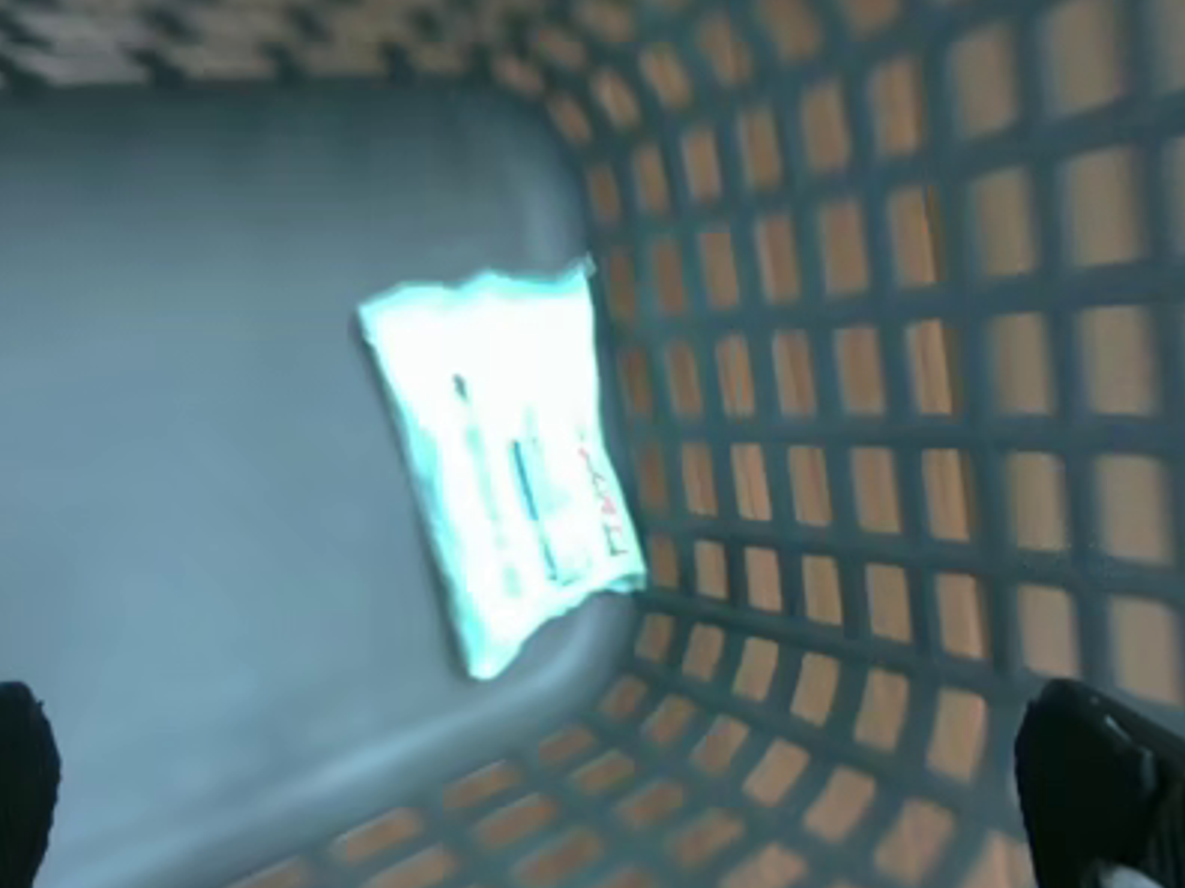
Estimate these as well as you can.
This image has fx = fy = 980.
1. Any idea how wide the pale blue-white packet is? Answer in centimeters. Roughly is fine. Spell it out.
seven centimetres
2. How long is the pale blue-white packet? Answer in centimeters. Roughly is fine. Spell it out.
twelve centimetres
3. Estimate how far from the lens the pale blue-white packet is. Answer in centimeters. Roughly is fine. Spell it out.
thirty-three centimetres
